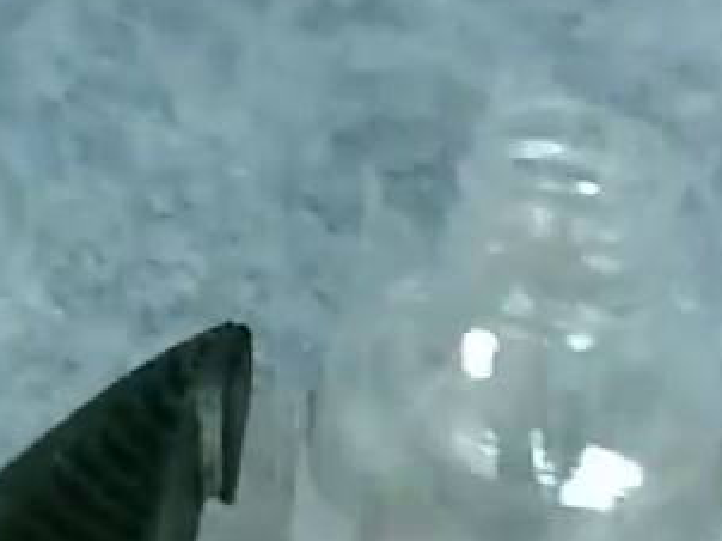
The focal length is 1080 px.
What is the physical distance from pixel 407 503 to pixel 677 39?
0.202 feet

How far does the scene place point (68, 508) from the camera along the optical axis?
9.7cm

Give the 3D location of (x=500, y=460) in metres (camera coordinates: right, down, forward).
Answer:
(0.016, 0.021, 0.125)

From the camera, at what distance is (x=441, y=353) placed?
0.398 ft

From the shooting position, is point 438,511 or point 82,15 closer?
point 82,15

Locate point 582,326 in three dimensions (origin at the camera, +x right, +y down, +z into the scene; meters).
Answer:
(0.024, 0.006, 0.119)

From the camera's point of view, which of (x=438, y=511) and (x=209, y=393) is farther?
(x=438, y=511)

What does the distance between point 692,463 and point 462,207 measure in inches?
1.61

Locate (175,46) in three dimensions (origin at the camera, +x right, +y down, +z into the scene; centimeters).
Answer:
(-1.9, -2.3, 11.0)

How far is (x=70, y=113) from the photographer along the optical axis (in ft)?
0.374

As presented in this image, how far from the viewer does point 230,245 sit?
121 millimetres

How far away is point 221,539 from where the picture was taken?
0.468 feet

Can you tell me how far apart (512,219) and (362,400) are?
1.09 inches

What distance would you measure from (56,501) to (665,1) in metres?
0.074

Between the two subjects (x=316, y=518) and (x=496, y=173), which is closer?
(x=496, y=173)

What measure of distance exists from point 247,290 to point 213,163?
0.016 m

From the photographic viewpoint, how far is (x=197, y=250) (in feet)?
0.400

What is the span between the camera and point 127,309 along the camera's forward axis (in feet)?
0.416

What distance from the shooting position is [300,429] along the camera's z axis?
13.0 cm

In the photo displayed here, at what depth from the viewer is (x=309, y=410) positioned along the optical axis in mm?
128

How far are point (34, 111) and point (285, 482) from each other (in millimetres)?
54
